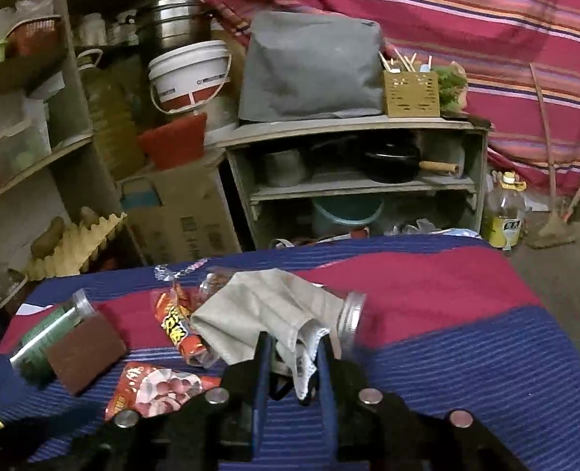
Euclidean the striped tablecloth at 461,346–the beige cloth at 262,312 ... 6.6 inches.
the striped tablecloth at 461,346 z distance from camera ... 7.6 inches.
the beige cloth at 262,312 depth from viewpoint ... 4.9 inches.
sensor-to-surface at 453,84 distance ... 30.0 inches.
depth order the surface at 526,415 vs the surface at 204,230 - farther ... The surface at 204,230.
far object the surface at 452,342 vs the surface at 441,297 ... The surface at 441,297.
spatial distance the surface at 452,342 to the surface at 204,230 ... 27.9 inches.
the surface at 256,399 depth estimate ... 2.9 inches.
